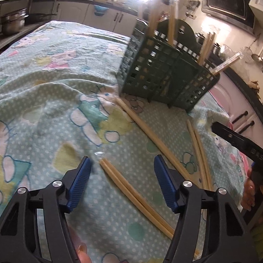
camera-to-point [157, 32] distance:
0.179 m
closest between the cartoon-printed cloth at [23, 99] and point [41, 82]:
The cartoon-printed cloth at [23, 99]
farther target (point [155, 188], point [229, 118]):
Point [229, 118]
